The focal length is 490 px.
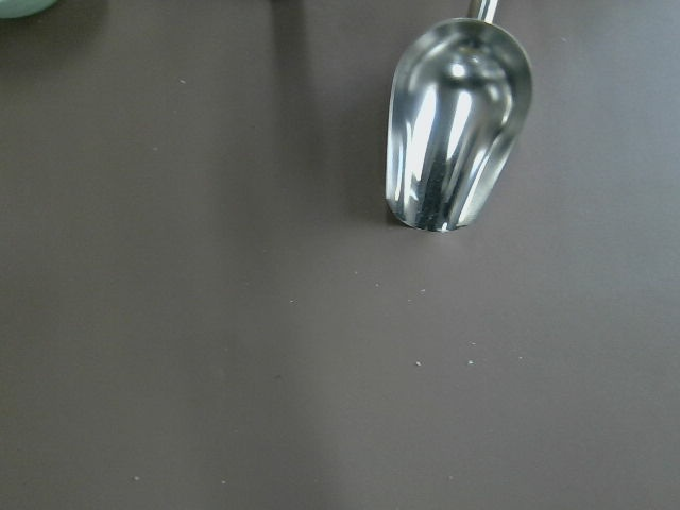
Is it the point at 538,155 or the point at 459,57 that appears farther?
the point at 538,155

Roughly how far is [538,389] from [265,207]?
9.90 inches

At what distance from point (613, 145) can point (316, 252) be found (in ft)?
0.808

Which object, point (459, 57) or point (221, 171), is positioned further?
point (221, 171)

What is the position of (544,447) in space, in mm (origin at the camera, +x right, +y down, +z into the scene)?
(154, 148, 373)

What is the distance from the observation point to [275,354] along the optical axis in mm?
376

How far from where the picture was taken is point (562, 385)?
0.375 meters

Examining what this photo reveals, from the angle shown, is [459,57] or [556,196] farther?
[556,196]

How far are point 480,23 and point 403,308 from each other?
0.213 meters

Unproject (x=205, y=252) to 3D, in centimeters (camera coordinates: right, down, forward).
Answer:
(-10.5, -0.1, 38.0)

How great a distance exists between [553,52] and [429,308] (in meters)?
0.223

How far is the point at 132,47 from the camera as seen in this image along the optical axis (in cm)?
38.7

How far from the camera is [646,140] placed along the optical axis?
0.382 metres

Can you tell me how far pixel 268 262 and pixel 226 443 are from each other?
0.461ft

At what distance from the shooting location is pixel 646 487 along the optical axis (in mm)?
371

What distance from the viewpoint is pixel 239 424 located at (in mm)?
374

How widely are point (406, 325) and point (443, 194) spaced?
0.338 ft

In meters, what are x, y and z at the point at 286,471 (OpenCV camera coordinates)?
(-0.042, 0.165, 0.372)

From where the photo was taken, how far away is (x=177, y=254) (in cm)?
37.9

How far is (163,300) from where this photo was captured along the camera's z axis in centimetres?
37.8

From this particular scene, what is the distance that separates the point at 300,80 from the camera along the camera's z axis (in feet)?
1.265
